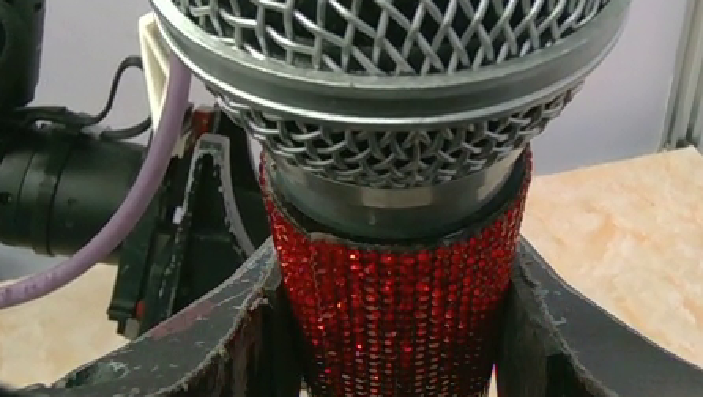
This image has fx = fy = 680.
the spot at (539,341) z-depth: 3.4 in
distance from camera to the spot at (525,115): 2.9 in
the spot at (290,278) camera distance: 4.1 in
